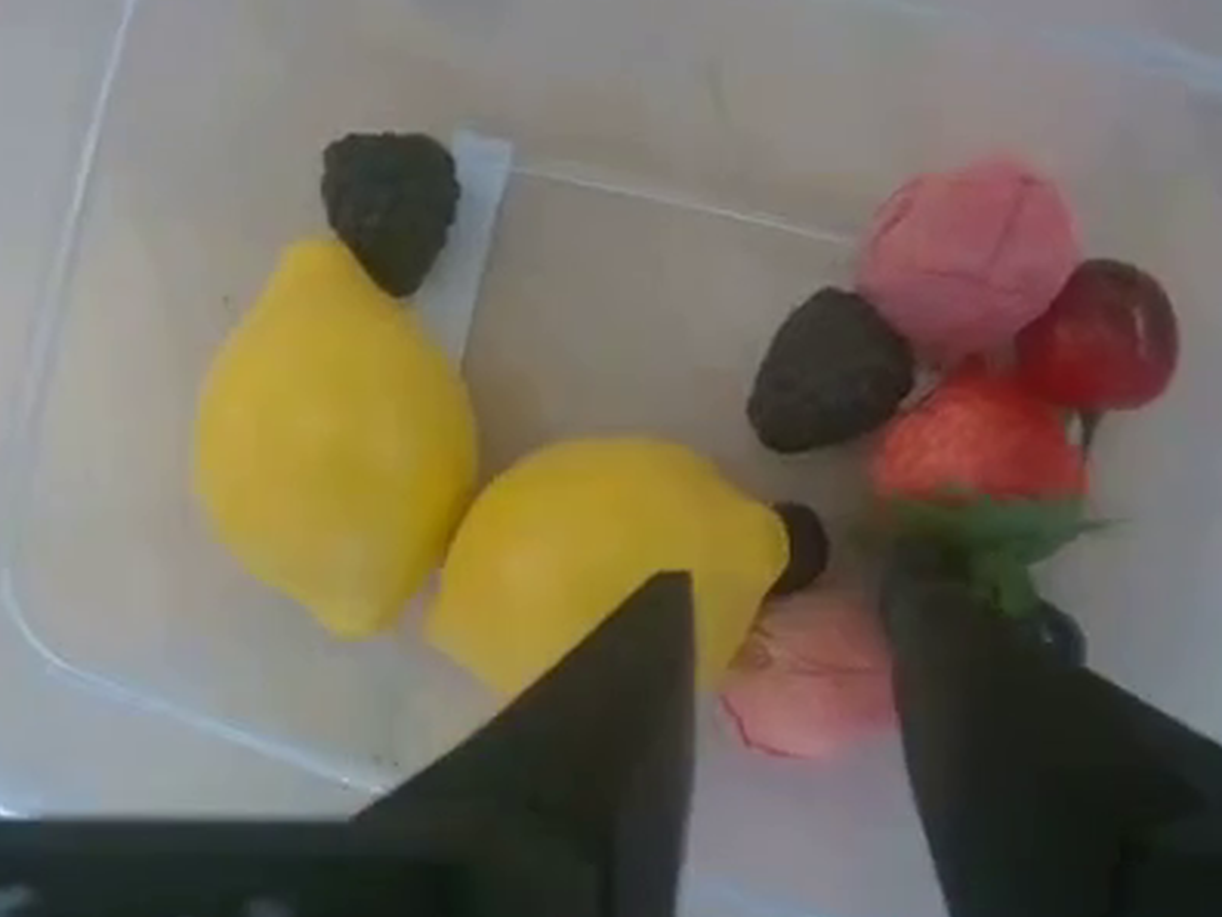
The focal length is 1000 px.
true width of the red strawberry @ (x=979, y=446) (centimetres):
2.5
